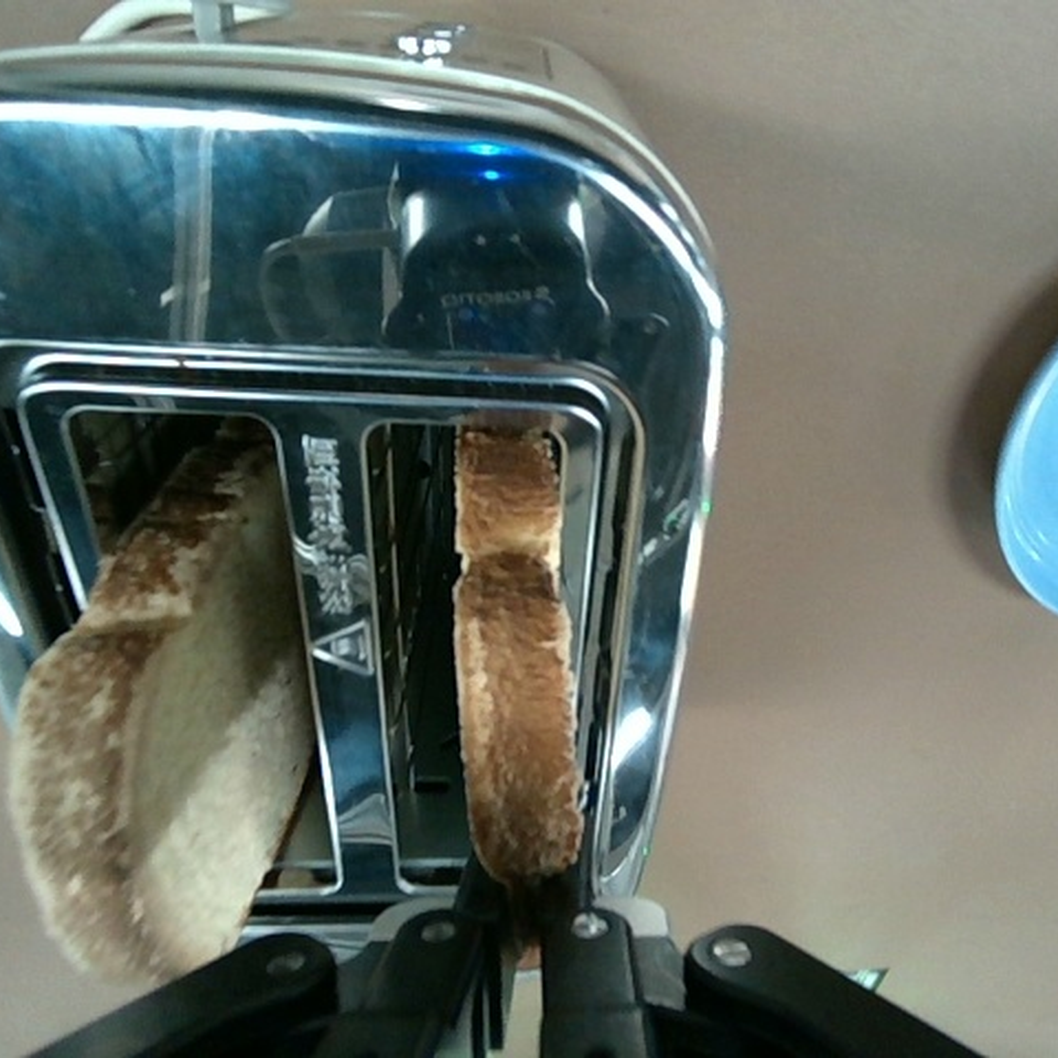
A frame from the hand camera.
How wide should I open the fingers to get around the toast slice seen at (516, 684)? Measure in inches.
A grasp on the toast slice seen at (516, 684) requires a jaw opening of about 0.7 in.

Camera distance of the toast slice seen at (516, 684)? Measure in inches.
Seen from the camera, the toast slice seen at (516, 684) lies at a depth of 5.0 in.

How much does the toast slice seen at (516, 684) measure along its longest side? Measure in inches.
The real-world length of the toast slice seen at (516, 684) comes to approximately 3.1 in.

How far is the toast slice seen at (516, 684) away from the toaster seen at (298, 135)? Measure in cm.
The toast slice seen at (516, 684) and the toaster seen at (298, 135) sit about 8.8 cm from each other.

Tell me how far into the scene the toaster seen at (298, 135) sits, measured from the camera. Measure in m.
The distance from the camera to the toaster seen at (298, 135) is 0.126 m.

